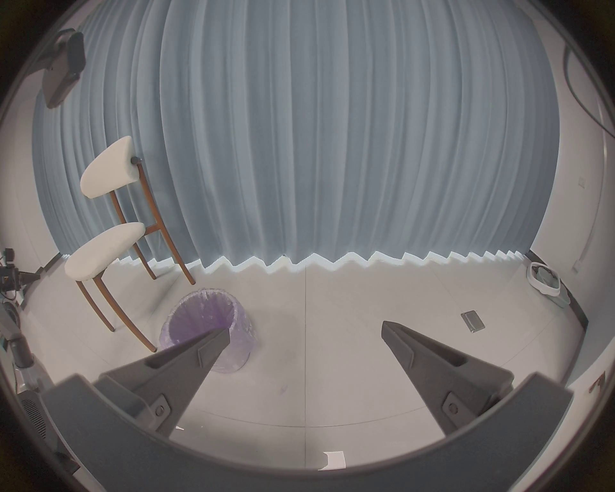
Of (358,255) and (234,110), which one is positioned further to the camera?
(358,255)

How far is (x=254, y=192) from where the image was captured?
2.226ft

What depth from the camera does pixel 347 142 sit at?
574 mm

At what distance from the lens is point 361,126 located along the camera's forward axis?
553 millimetres

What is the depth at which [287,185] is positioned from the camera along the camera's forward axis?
2.262 feet

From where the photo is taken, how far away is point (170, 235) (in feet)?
2.65

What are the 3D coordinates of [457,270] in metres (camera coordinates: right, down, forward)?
(0.926, 0.147, 0.798)

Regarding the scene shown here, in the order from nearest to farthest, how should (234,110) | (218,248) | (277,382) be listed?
(277,382)
(234,110)
(218,248)

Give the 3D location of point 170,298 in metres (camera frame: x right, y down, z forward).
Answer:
(-0.737, 0.276, 0.718)

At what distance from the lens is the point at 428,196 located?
698mm

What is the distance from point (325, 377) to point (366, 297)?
393 mm

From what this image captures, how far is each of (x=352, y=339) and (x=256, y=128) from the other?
0.90 meters

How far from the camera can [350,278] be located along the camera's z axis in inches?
32.27

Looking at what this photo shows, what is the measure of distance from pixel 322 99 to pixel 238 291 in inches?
36.74

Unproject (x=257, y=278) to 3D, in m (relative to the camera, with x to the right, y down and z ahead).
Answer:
(-0.263, 0.165, 0.849)

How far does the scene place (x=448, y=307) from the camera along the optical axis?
61.4 cm

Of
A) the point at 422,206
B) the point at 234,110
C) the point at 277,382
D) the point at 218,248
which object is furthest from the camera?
the point at 218,248

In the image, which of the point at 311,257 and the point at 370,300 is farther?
the point at 311,257

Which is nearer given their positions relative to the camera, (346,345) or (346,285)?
(346,345)

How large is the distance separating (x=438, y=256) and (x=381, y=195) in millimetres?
634

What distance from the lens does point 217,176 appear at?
660mm

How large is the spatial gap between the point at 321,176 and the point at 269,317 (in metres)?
0.65

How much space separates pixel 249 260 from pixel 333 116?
857 millimetres
